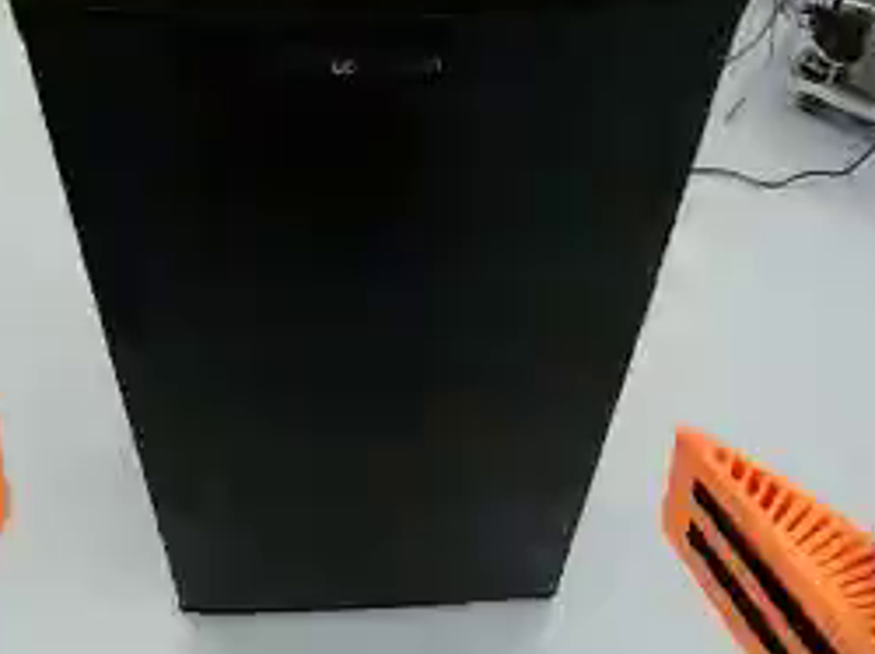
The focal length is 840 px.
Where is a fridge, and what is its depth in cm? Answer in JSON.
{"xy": [362, 208], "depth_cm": 62.4}
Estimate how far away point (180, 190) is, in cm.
61.1
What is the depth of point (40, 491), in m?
1.138
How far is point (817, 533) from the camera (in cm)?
14.1
